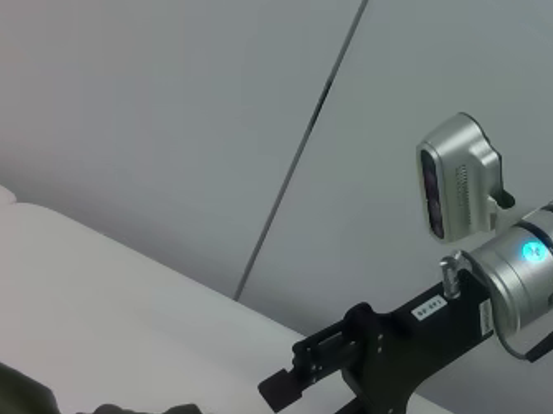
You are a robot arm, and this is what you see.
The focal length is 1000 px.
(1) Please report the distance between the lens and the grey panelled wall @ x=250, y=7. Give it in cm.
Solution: 83.5 centimetres
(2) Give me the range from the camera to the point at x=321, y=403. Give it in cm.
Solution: 70.8 centimetres
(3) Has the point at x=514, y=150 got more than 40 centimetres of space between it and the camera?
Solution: yes
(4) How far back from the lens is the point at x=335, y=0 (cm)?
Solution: 81.4 centimetres
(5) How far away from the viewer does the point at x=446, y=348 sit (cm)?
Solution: 60.6 centimetres
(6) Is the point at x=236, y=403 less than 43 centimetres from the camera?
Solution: no
